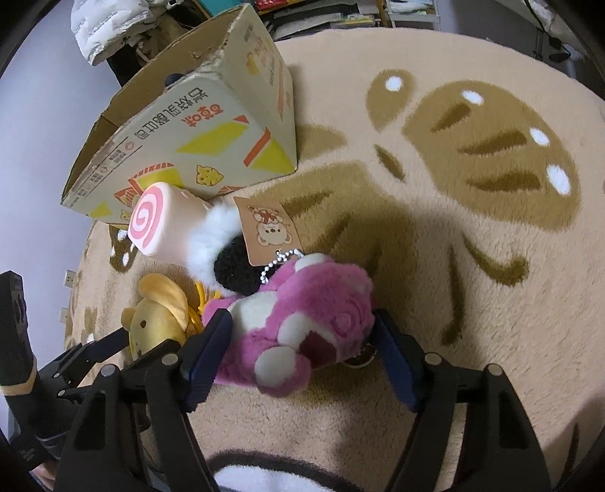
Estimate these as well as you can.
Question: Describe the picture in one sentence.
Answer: A black gripper reaches over a pink-and-white plush toy lying with other small plush items beside an open cardboard box on a beige and brown patterned fuzzy fabric.

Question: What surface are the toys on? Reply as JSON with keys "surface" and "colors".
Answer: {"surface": "soft, fuzzy fabric", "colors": ["beige", "brown"]}

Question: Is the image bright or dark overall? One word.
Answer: Bright

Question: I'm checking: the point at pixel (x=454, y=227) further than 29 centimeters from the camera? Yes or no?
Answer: No

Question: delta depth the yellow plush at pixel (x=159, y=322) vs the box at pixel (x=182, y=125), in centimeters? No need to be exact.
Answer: My estimate is 3 centimeters.

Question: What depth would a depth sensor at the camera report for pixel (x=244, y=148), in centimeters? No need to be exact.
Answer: Close to 14 centimeters.

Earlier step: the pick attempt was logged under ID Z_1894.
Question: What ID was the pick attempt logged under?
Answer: Z_1894

